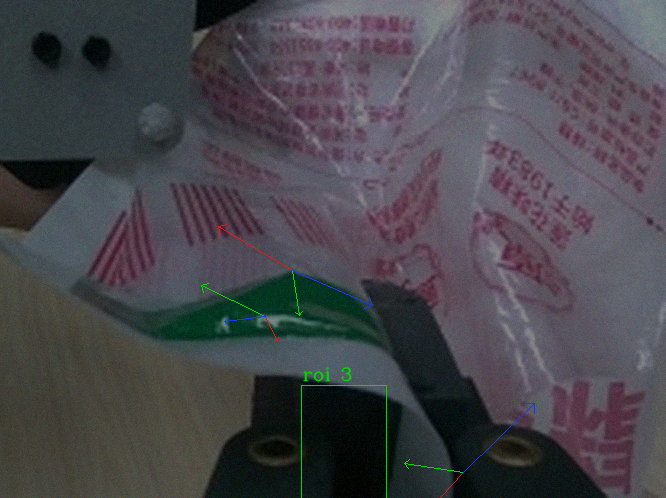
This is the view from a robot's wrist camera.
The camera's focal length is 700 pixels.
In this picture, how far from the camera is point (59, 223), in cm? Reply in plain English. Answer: In camera coordinates, point (59, 223) has a depth of 10.6 centimeters.
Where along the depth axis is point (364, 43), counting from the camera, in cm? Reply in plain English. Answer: Looking through the camera, point (364, 43) is about 16.0 centimeters away.
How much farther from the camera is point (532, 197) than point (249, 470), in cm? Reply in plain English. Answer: Seen from the camera, point (532, 197) lies further off than point (249, 470) by about 7.7 centimeters.
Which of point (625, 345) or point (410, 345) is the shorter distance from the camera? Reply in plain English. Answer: Of point (625, 345) and point (410, 345), the camera is closer to point (410, 345).
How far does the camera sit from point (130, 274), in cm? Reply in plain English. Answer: The distance between the camera and point (130, 274) comes out to 9.3 centimeters.
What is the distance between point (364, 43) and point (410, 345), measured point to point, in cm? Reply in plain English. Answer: The distance of point (364, 43) from point (410, 345) is about 8.9 centimeters.
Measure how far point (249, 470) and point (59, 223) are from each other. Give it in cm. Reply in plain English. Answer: Point (249, 470) and point (59, 223) sit about 5.7 centimeters from each other.
